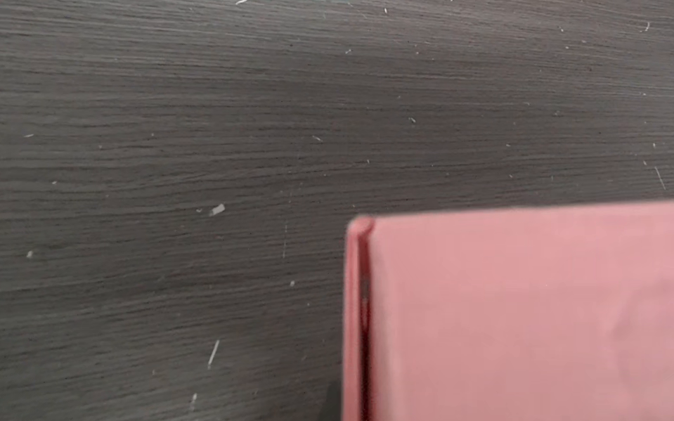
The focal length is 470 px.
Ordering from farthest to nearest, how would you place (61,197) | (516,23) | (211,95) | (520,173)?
(516,23)
(520,173)
(211,95)
(61,197)

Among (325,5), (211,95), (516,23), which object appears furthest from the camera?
(516,23)

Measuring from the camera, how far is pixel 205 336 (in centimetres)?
21.3

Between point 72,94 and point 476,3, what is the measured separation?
0.25 m

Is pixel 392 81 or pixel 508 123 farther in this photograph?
pixel 508 123

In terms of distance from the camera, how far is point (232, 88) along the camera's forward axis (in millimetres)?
240

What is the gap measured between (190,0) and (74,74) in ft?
0.22

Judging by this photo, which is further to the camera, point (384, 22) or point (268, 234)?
point (384, 22)

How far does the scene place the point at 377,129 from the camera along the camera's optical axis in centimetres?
26.4

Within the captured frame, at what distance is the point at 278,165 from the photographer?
240 mm

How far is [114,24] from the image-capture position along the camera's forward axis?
0.746 ft

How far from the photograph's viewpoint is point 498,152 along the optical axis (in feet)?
0.95

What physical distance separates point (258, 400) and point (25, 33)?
0.18 meters

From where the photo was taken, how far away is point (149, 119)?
22.4 cm

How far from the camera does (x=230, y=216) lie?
0.23 meters

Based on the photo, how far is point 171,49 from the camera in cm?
23.5

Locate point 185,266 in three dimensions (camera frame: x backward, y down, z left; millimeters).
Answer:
(-217, 21, 65)

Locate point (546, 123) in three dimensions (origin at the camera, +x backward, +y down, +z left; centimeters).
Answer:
(-30.9, -5.7, -14.4)

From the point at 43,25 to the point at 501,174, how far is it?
9.99 inches

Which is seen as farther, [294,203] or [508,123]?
[508,123]

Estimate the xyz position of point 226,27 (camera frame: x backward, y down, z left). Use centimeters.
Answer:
(-24.7, -9.3, 5.8)

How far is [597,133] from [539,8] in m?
0.10

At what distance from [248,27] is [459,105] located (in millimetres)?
134
